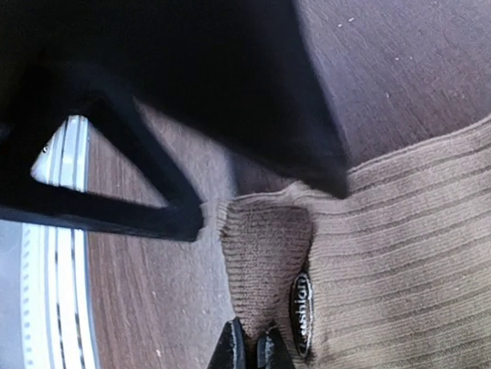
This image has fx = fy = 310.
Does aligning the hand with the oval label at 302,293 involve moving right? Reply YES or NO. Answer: YES.
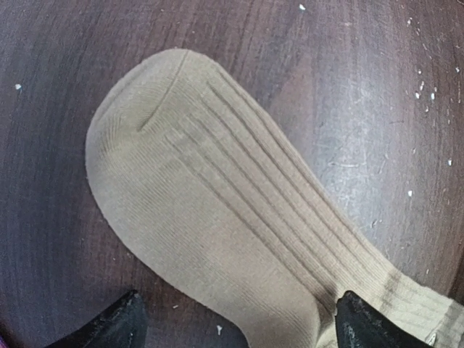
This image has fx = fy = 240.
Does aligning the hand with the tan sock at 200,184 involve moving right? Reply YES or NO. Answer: NO.
